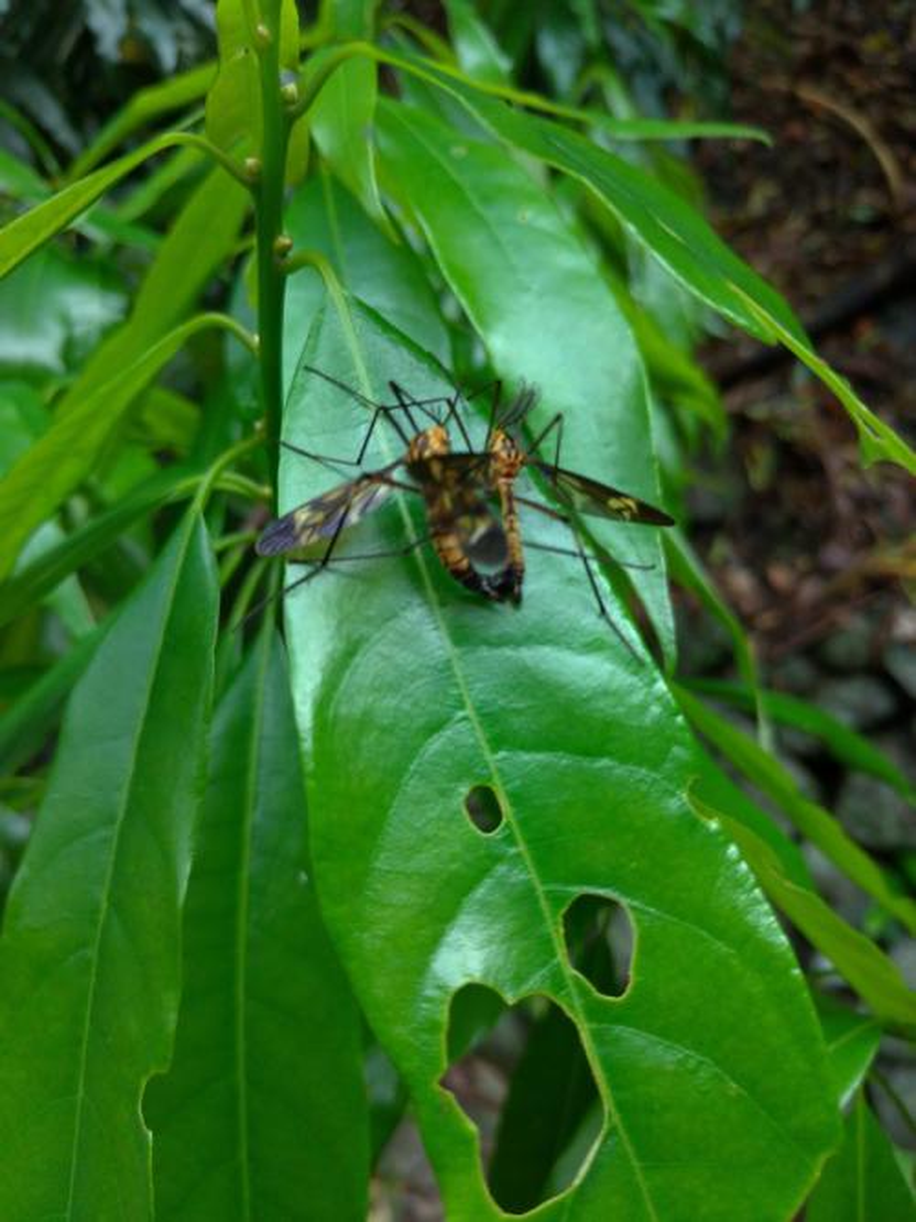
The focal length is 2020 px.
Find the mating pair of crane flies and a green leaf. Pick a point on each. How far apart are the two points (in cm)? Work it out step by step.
Mating pair of crane flies: pixel (455, 495), depth ≈ 20.8 cm
Green leaf: pixel (534, 316), depth ≈ 22.4 cm
Difference across the image ≈ 2.2 cm
Depth difference = 22.4 − 20.8 = 1.6 cm
Distance = √(difference across the image² + depth difference²) = √(2.2² + 1.6²) = 2.7 cm
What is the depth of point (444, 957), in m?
0.190
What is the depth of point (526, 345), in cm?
22.1
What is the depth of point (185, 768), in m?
0.212
